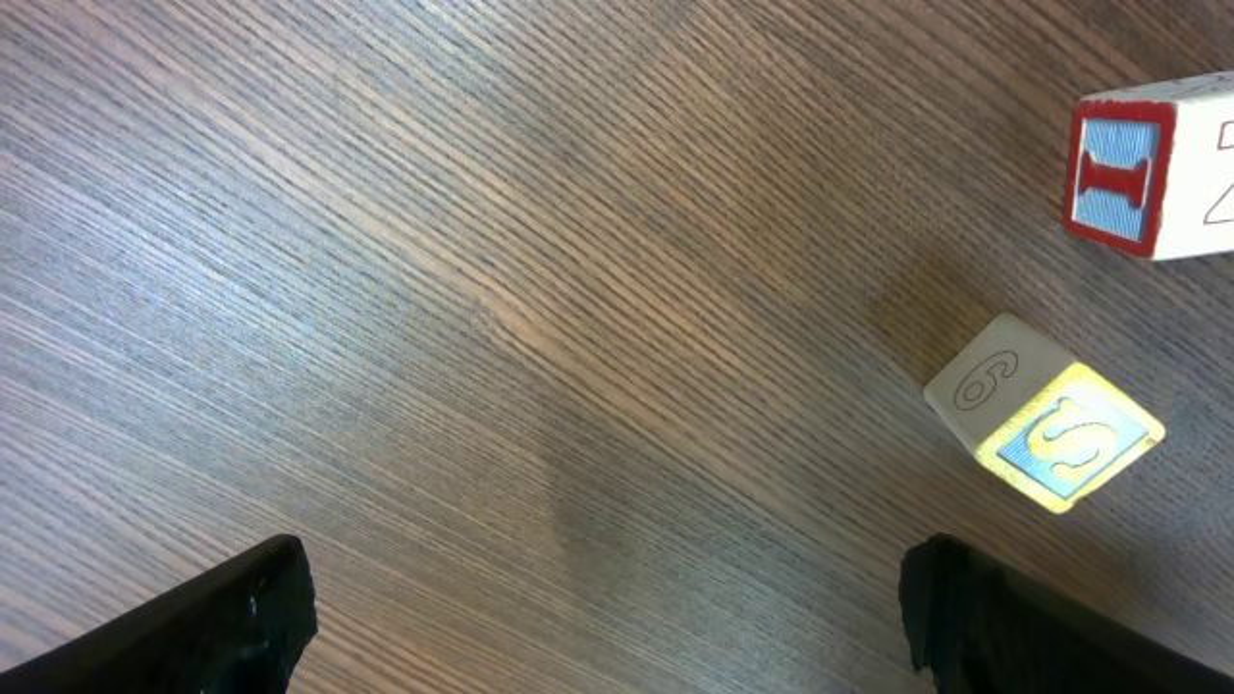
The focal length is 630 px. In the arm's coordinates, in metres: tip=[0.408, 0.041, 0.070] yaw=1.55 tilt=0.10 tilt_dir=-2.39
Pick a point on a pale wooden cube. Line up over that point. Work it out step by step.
Pale wooden cube: pixel (1047, 425)
Where the gripper would land: (636, 361)
Gap right in the picture ≈ 0.091 m
Gap up in the picture ≈ 0.002 m
Picture right, in the arm's axes = (cos(yaw), sin(yaw)) = (cos(1.55), sin(1.55)) = (0.021, 1.000)
Picture up, in the arm's axes = (-sin(yaw), cos(yaw)) = (-1.000, 0.021)
Move = gap right * picture right + gap up * picture up = 0.091 * (0.021, 1.000) + 0.002 * (-1.000, 0.021) = (0.000, 0.091) m
New position = tip + move = (0.408, 0.041) + (0.000, 0.091) = (0.408, 0.132) m
Length of the move = sqrt(0.000^2 + 0.091^2) = 0.091 m
Lined up to begin with (within 0.02 m)? 0.091 >= 0.02, so no
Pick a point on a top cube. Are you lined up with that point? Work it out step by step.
Top cube: pixel (1150, 166)
Where the gripper would land: (636, 361)
Gap right in the picture ≈ 0.098 m
Gap up in the picture ≈ 0.056 m
Picture right, in the arm's axes = (cos(yaw), sin(yaw)) = (cos(1.55), sin(1.55)) = (0.021, 1.000)
Picture up, in the arm's axes = (-sin(yaw), cos(yaw)) = (-1.000, 0.021)
Move = gap right * picture right + gap up * picture up = 0.098 * (0.021, 1.000) + 0.056 * (-1.000, 0.021) = (-0.054, 0.099) m
New position = tip + move = (0.408, 0.041) + (-0.054, 0.099) = (0.354, 0.140) m
Length of the move = sqrt((-0.054)^2 + 0.099^2) = 0.113 m
Lined up (within 0.02 m)? 0.113 >= 0.02, so no
